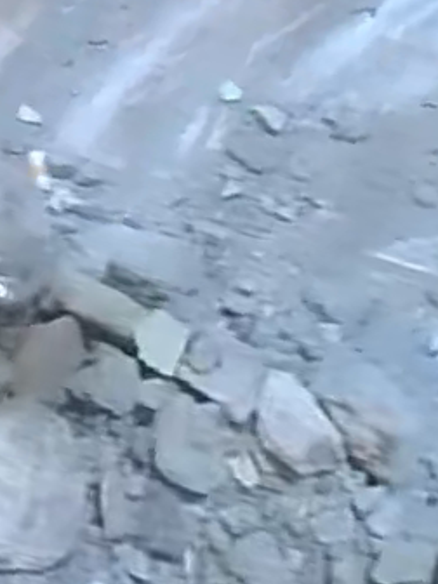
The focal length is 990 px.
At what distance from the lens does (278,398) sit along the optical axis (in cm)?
48.6

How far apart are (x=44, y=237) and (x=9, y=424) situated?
129mm

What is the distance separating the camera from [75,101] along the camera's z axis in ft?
2.123

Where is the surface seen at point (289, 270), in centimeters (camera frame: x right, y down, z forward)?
(4.1, -1.3, 58.6)

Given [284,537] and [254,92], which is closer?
[284,537]

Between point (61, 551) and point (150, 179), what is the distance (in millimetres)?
245

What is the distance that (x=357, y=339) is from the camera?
56.8cm

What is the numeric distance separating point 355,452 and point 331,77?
0.290 metres

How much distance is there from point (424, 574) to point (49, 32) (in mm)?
423

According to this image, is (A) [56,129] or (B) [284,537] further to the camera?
(A) [56,129]

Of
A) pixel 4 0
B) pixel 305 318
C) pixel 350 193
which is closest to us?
pixel 305 318

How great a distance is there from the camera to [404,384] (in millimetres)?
563

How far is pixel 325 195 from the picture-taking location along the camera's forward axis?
0.621 metres

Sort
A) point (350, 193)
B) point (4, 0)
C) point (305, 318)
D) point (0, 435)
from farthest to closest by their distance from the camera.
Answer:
point (4, 0), point (350, 193), point (305, 318), point (0, 435)

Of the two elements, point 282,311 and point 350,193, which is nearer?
point 282,311

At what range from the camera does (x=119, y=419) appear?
0.498m

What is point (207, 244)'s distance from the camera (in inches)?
22.79

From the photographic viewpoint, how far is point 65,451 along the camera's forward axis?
463 millimetres

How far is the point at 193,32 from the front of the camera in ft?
2.282

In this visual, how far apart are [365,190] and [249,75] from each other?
119 millimetres

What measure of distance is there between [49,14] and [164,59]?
9.1cm

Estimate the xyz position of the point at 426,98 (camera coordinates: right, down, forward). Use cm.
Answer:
(14.3, -13.4, 67.6)

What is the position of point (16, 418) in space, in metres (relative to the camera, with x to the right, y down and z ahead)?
(-0.093, 0.057, 0.461)
